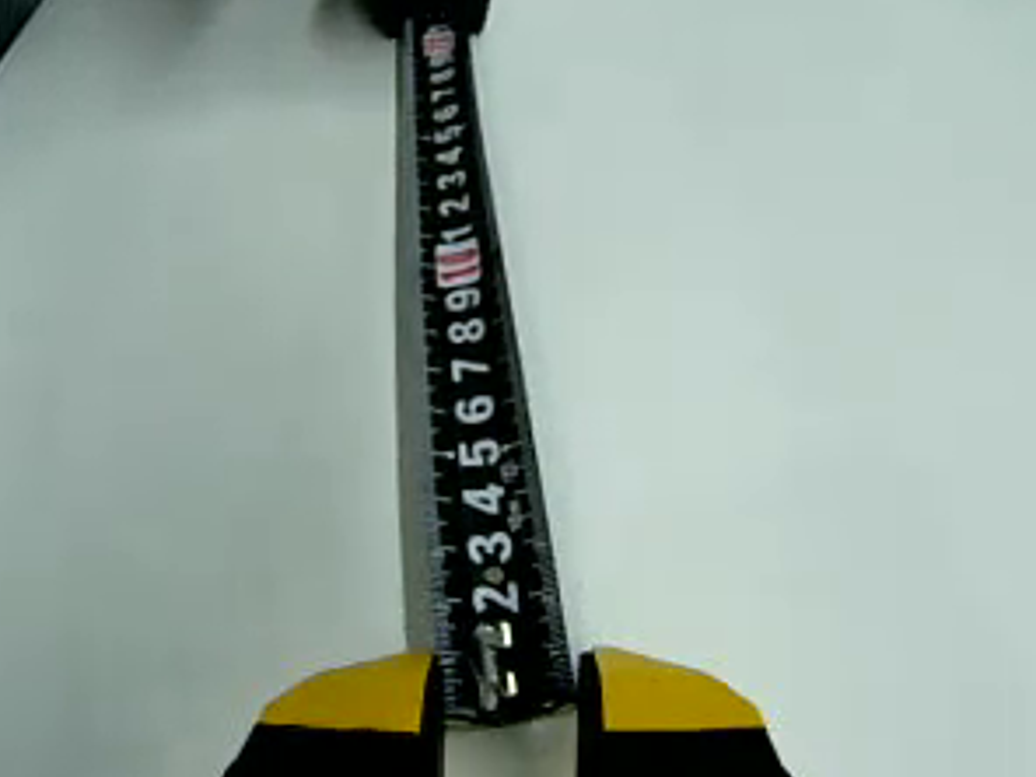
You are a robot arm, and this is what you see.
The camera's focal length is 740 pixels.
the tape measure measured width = 2.5 cm
